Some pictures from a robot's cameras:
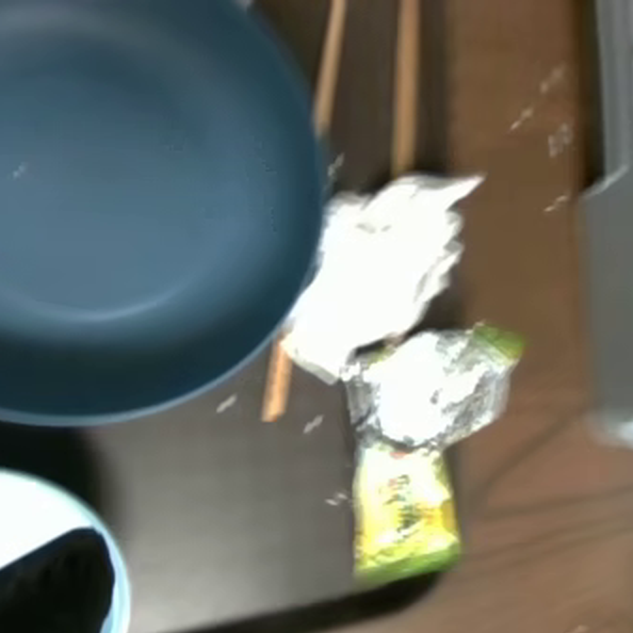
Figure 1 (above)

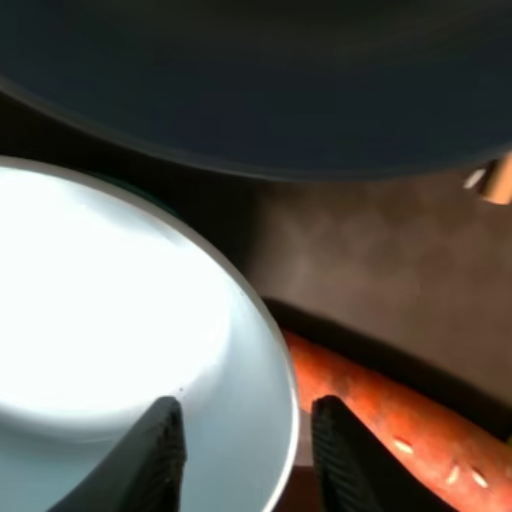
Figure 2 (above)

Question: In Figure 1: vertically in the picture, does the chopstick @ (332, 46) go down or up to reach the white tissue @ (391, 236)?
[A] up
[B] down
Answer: [B]

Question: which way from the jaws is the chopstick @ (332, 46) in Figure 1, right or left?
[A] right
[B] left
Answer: [B]

